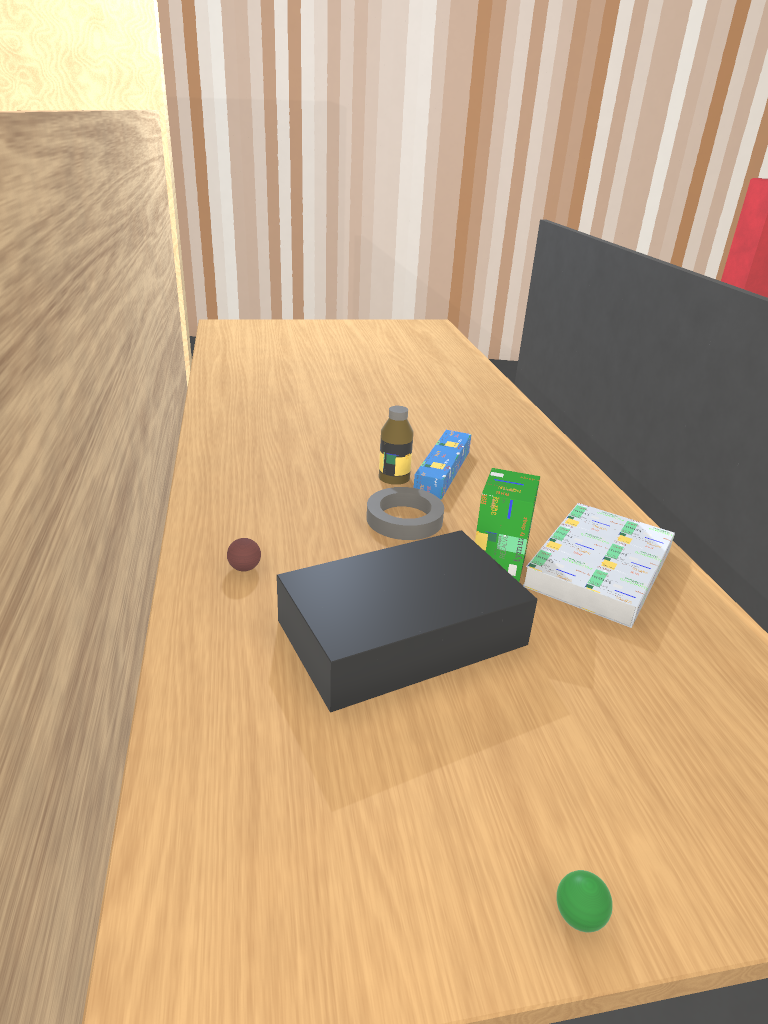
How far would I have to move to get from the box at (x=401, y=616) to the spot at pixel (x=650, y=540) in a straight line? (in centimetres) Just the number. 41.7
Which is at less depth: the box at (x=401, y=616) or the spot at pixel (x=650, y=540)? box at (x=401, y=616)
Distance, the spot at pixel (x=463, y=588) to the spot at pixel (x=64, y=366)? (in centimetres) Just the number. 46.9
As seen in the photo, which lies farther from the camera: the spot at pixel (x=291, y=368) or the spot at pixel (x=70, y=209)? spot at pixel (x=291, y=368)
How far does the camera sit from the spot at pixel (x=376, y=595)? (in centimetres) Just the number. 72.2
